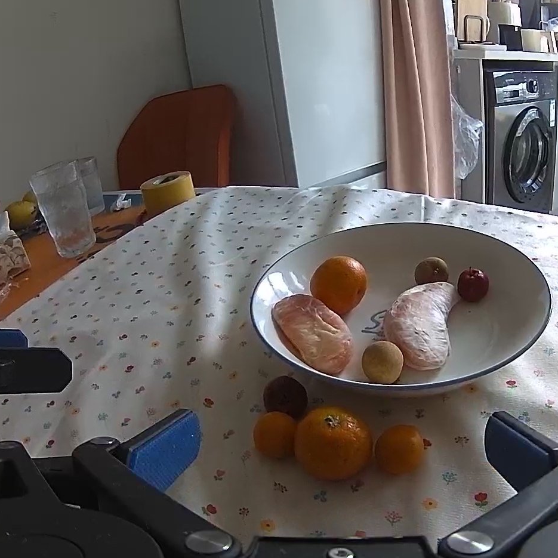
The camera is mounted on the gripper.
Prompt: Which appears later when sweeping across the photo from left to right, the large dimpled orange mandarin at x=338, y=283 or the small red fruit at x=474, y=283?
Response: the small red fruit

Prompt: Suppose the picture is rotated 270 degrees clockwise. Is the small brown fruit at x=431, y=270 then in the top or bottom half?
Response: top

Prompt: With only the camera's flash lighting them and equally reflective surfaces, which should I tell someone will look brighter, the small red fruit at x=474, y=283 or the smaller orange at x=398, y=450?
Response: the smaller orange

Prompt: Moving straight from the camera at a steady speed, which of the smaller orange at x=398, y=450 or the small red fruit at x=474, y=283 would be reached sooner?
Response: the smaller orange

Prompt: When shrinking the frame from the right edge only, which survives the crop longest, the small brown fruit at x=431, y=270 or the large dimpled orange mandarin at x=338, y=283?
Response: the large dimpled orange mandarin

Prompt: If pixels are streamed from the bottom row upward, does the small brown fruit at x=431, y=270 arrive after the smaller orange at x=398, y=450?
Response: yes

